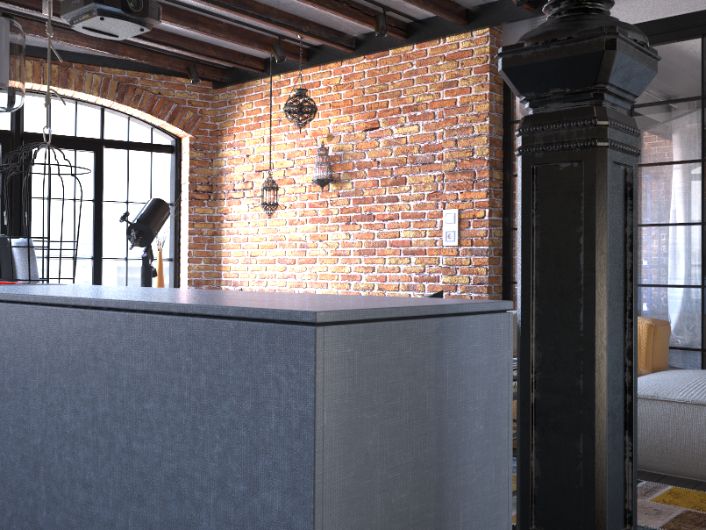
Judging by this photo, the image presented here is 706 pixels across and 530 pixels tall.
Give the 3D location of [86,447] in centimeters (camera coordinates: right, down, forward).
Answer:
(-55, 37, 159)

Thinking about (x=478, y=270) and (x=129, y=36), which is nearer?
(x=129, y=36)

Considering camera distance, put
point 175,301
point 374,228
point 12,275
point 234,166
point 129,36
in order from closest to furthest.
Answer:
point 175,301 → point 129,36 → point 12,275 → point 374,228 → point 234,166

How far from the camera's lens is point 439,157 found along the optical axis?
562cm

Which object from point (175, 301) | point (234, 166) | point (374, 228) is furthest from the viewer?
point (234, 166)

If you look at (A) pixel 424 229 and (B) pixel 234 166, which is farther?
(B) pixel 234 166

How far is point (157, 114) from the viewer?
6940 millimetres

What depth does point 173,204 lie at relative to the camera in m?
7.33

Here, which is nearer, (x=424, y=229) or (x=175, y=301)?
(x=175, y=301)

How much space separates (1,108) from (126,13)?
1.45 metres

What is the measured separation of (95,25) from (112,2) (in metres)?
0.24

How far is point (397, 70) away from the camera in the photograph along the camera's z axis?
19.3 feet

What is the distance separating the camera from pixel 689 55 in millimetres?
4700

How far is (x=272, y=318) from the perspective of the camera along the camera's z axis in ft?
4.07

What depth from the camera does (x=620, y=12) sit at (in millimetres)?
4939

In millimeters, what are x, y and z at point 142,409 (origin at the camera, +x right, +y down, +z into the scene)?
(-398, 273, 1468)

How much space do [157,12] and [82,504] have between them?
10.3ft

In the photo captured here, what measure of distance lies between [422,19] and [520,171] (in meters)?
4.69

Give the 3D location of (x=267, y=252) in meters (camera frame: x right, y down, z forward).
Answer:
(-0.74, -0.11, 6.77)

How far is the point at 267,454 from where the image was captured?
1245mm

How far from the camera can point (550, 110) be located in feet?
4.11

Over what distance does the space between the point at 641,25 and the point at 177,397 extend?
14.5ft

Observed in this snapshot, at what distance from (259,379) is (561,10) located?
0.77m
